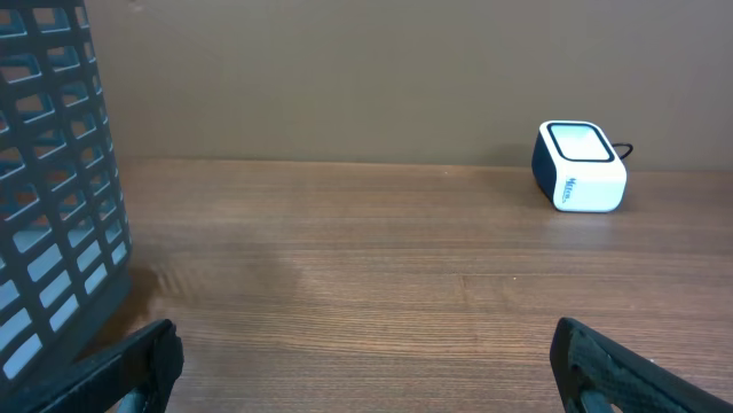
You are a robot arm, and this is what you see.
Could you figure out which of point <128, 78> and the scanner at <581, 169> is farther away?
Point <128, 78>.
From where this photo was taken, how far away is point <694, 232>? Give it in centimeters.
44.9 centimeters.
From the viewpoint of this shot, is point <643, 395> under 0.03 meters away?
No.
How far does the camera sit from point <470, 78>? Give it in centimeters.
56.7 centimeters.
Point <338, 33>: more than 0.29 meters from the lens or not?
Yes.
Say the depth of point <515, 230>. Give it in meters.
0.448 meters.
